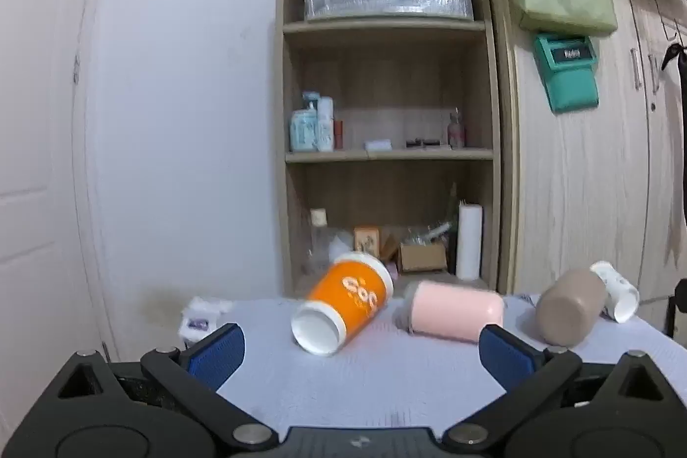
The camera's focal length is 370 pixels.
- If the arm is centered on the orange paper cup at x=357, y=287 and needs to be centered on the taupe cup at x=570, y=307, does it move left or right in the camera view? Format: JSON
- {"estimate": "right"}
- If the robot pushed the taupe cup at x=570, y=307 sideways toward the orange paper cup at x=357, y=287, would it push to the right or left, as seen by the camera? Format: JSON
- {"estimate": "left"}
